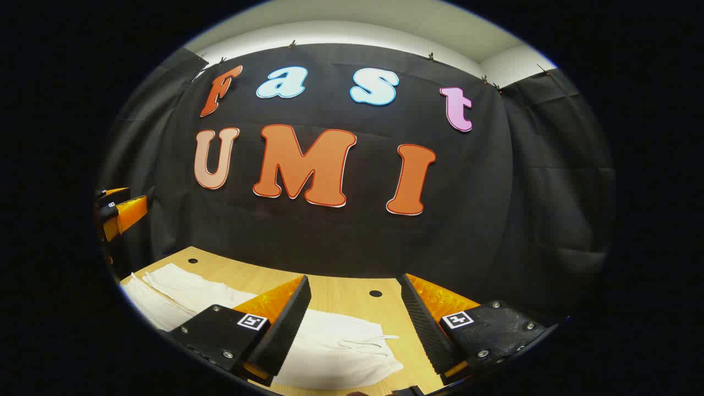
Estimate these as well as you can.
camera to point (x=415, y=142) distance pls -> Relative to the camera, point (x=415, y=142) sits at a depth of 0.615 m.
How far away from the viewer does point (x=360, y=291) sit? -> Measured from the camera, point (x=360, y=291) is 0.671 m away.
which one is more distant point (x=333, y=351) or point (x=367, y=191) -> In terms of distance to the camera, between point (x=333, y=351) and point (x=367, y=191) the larger belongs to point (x=367, y=191).
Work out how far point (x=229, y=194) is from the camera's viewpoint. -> From the lens, point (x=229, y=194) is about 0.609 m away.
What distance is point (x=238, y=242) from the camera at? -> The camera sees point (x=238, y=242) at a depth of 0.667 m.
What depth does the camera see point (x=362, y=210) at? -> Measured from the camera, point (x=362, y=210) is 0.670 m away.
